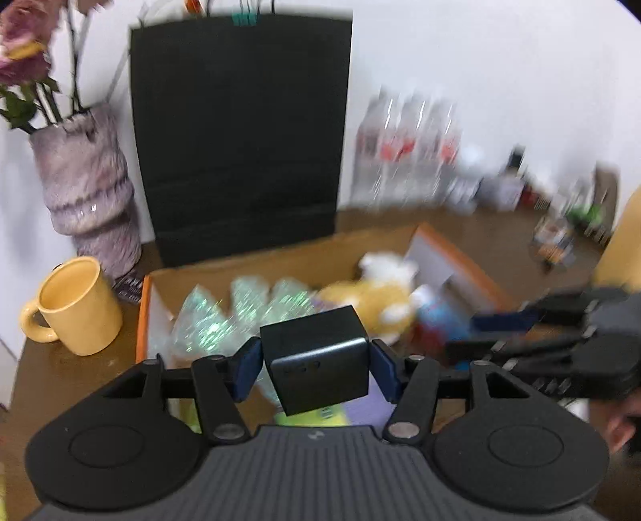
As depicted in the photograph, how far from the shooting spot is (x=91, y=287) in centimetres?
24.6

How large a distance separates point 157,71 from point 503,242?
1.980 ft

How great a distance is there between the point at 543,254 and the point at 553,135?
48.0 centimetres

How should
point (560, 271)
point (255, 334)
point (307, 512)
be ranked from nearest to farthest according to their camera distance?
point (307, 512) < point (255, 334) < point (560, 271)

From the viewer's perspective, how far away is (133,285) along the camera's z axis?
35.5cm

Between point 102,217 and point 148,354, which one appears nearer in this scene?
point 148,354

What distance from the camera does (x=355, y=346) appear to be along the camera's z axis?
0.126 metres

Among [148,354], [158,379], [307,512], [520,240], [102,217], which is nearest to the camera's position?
[307,512]

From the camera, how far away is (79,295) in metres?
0.286

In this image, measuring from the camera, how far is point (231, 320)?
0.278m

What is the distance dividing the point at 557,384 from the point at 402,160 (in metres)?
0.455

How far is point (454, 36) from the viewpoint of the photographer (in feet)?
1.265

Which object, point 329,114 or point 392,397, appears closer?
point 392,397

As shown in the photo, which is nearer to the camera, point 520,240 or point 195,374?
point 195,374

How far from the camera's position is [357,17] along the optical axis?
33.6cm

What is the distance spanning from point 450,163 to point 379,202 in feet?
0.554

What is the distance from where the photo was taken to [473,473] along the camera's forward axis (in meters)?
0.041

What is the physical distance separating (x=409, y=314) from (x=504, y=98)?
597 mm

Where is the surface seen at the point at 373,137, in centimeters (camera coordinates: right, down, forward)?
(9.1, -21.6, 44.8)

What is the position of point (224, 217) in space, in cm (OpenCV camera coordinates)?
(-12.1, -6.8, 37.0)

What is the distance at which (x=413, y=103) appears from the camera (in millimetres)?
450

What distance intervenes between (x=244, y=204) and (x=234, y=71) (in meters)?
0.170

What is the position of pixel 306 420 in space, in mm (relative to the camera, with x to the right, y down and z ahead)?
(-8, 111, 203)
